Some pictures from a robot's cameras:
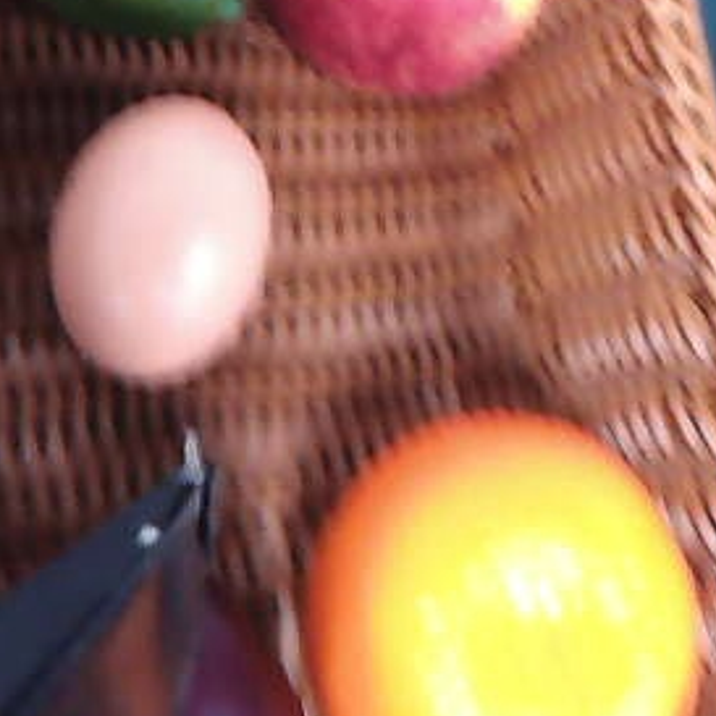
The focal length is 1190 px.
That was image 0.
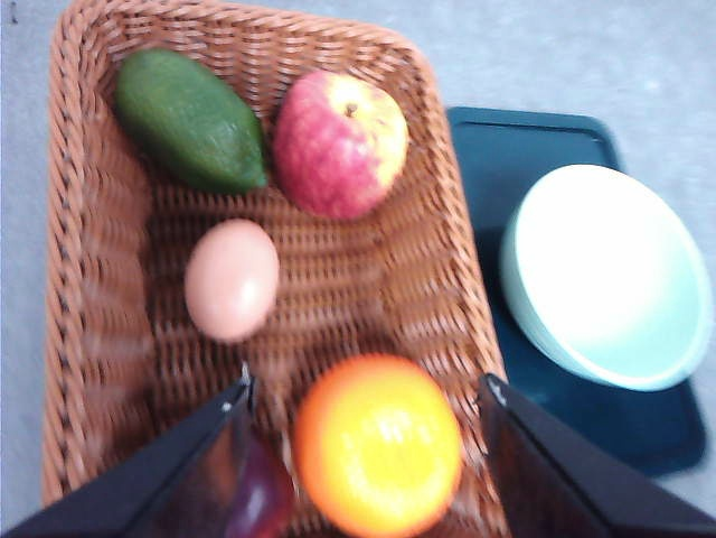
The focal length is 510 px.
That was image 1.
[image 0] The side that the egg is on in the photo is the left.
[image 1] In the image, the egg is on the left.
